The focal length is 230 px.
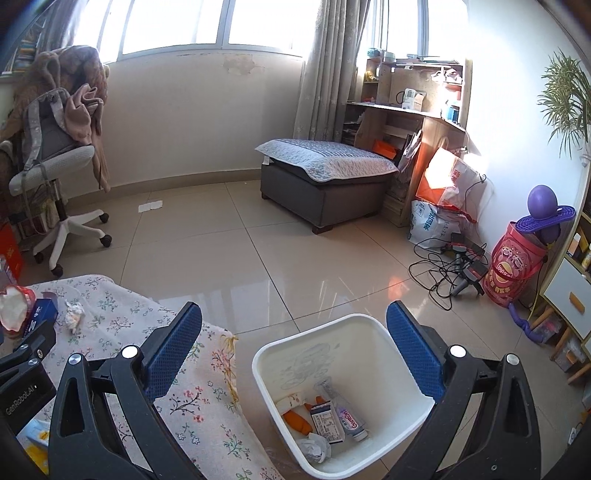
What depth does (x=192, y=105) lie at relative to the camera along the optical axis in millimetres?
1275

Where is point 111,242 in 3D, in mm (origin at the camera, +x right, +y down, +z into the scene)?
(-920, 5, 866)

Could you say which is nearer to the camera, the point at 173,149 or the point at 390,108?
the point at 390,108

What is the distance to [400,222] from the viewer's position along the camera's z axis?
126.4cm

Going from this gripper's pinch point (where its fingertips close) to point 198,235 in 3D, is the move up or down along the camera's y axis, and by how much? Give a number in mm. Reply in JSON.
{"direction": "up", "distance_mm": 67}

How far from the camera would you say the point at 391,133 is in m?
1.485

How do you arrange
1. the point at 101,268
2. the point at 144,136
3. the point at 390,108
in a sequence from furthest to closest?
1. the point at 144,136
2. the point at 390,108
3. the point at 101,268

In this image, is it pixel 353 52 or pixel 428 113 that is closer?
pixel 428 113

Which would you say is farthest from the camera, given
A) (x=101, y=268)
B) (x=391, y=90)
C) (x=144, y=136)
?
(x=391, y=90)

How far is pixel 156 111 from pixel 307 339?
1674 mm

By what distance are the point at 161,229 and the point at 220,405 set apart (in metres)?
1.011

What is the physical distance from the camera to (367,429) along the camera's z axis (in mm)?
357

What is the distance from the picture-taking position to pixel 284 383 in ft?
1.245

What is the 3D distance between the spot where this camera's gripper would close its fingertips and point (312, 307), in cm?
61.6

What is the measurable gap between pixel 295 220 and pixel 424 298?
0.749m

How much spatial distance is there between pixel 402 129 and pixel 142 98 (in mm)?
1868

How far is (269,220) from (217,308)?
619 mm

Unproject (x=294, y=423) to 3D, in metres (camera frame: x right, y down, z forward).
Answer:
(-0.003, 0.394, 0.378)

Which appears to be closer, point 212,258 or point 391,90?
point 212,258

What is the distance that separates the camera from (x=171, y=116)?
1247mm

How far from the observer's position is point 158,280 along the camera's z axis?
2.387ft

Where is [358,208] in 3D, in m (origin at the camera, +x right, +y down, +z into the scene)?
(0.340, -0.182, 1.205)

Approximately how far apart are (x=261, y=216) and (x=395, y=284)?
2.490ft

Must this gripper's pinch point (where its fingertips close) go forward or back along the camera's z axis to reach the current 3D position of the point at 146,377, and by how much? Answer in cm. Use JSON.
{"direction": "back", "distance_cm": 7.4}

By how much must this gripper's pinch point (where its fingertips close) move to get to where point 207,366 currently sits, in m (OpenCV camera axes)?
(-0.124, 0.138, 0.138)

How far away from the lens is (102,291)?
0.330 m

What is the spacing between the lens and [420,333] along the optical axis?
0.077 meters
